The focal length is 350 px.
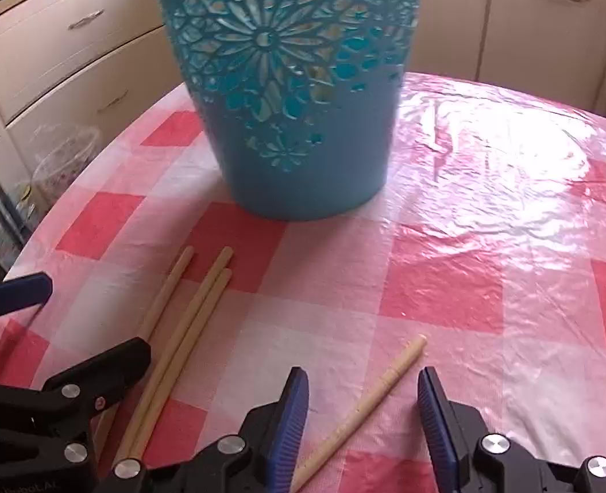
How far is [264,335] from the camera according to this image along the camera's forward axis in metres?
0.143

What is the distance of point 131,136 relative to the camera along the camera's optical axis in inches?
11.18

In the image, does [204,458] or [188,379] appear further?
[188,379]

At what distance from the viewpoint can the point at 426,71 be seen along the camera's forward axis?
0.945 m

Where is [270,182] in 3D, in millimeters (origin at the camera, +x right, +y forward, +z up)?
(-16, 170, 31)

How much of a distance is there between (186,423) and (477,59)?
108.7 centimetres

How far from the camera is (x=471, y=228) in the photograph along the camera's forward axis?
16.9 cm

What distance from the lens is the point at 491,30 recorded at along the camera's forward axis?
750 mm

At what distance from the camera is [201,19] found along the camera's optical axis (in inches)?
4.28

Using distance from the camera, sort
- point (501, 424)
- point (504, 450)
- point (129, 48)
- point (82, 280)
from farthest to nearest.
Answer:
point (129, 48) > point (82, 280) > point (501, 424) > point (504, 450)

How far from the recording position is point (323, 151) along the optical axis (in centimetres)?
15.4

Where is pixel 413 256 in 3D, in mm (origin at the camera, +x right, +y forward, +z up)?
(52, 162, -4)

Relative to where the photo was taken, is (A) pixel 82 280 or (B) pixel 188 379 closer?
(B) pixel 188 379

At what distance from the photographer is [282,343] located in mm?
140

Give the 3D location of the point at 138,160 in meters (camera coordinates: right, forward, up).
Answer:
(-0.134, 0.258, 0.071)

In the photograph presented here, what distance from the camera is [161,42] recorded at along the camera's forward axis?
113.8cm

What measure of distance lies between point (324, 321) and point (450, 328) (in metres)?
0.052

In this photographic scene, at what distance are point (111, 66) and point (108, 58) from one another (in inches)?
1.32

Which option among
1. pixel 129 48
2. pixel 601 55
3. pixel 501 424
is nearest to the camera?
pixel 501 424

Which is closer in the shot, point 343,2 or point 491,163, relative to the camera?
point 343,2

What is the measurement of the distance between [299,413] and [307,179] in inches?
4.17

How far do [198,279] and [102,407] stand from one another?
81 millimetres

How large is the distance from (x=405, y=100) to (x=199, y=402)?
0.883 ft
